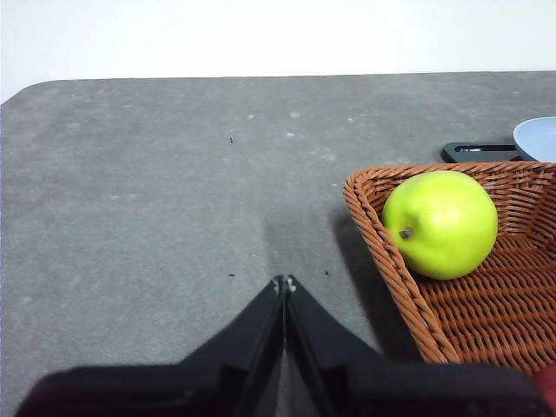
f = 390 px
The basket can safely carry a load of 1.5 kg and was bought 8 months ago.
- Along the viewing direction, how far away is the basket at (486,295)? [inches]
- 10.8 in
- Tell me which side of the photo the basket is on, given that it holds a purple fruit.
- The right side, but the large fruit is green, not purple.
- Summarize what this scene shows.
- A grey speckled tabletop fills most of the view, with a brown basket holding a green apple on the right. A pale blue dish and a flat dark object sit behind the basket, and part of something red shows at the bottom right corner. Dark gripper fingers reach in from the bottom edge.
- Can you tell how far pixel (487,252) is from the camera? [inches]
- 10.1 in
- Please estimate how far the basket at (486,295) lies from pixel (326,254). [inches]
- 4.8 in
- depth from camera for pixel (366,380)
[inches]
- 2.1 in
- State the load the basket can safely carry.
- 1.5 kg
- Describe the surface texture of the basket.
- The basket has a woven, ribbed texture with a braided-looking rim.
